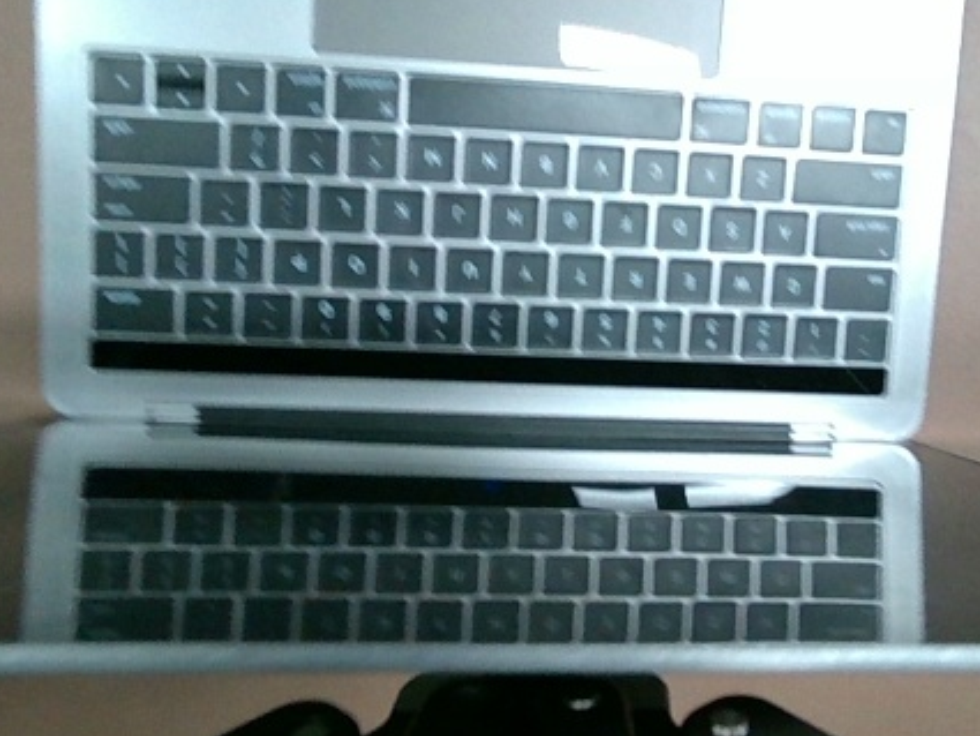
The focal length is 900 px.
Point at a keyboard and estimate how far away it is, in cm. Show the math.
Pixel: (287, 204)
Edges: (94, 194), (897, 244)
Apparent span = √((897 - 94)² + (244 - 194)²) = 805 px
Real span ≈ 27.1 cm
Distance from the camera = focal length · real span / apparent span = 900 · 27.1 / 805 = 30.3 cm
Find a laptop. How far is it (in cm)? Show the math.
Pixel: (496, 132)
Edges: (42, 184), (941, 223)
Apparent span = √((941 - 42)² + (223 - 184)²) = 900 px
Real span ≈ 30.3 cm
Distance from the camera = focal length · real span / apparent span = 900 · 30.3 / 900 = 30.3 cm
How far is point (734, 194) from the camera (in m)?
0.309
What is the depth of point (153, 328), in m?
0.293
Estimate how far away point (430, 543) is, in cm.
27.2
